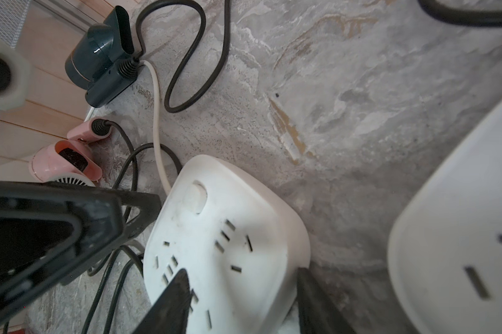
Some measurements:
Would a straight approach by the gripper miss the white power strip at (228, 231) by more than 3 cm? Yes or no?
No
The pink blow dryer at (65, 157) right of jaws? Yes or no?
No
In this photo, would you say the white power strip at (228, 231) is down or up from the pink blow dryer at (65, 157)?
Down
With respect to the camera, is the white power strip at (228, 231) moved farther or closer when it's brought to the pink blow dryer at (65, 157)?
Farther
